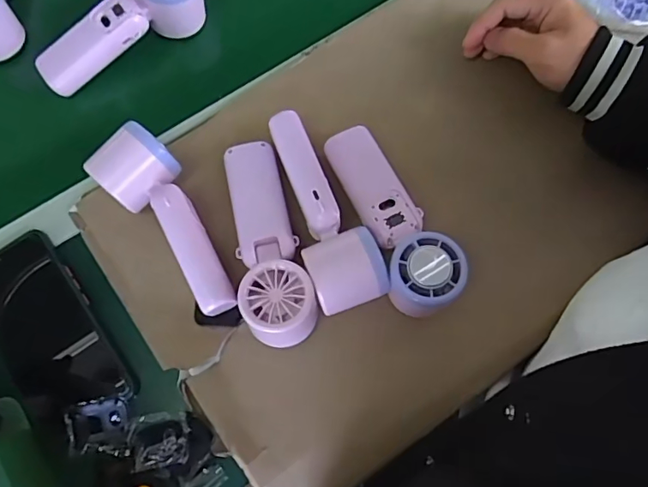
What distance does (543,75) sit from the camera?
40.7 cm

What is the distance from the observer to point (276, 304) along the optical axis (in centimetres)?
36.2

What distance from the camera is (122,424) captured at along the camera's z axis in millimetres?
387

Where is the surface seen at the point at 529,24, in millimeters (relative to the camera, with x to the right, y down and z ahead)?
(172, -183, 420)

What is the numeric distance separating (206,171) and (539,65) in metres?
0.29

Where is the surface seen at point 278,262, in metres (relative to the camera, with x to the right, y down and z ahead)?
(-0.034, 0.014, 0.368)

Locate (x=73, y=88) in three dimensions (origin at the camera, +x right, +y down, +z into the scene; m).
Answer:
(-0.229, -0.142, 0.459)

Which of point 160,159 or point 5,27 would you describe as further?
point 5,27

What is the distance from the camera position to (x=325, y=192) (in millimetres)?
391

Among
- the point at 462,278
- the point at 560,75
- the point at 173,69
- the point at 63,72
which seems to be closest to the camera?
the point at 462,278

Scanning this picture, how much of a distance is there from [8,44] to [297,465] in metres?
0.46

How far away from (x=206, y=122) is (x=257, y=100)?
5.0 cm

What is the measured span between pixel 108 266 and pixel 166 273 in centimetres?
5.3

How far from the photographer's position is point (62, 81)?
453mm

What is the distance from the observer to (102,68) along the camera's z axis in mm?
460

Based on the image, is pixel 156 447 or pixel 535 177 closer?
pixel 156 447

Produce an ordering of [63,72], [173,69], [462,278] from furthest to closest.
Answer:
[173,69], [63,72], [462,278]

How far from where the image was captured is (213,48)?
0.54 metres

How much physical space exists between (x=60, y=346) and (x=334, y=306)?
0.42 m

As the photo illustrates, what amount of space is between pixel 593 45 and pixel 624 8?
127 millimetres

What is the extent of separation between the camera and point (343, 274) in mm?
373

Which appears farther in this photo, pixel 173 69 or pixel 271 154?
pixel 173 69

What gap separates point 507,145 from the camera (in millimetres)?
465
